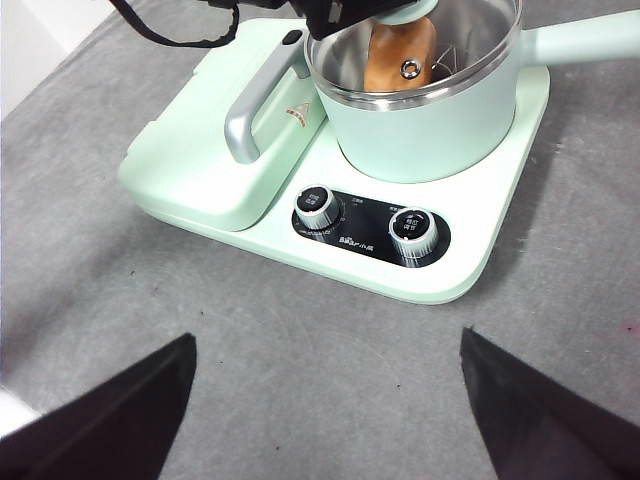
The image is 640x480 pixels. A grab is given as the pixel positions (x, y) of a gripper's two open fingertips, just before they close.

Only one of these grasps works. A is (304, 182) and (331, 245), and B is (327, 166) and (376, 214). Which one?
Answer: A

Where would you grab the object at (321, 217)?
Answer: [[297, 187], [341, 239]]

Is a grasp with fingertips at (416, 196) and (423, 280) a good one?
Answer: No

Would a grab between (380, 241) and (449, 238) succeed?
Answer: Yes

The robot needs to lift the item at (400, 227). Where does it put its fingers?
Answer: [[379, 245], [451, 227]]

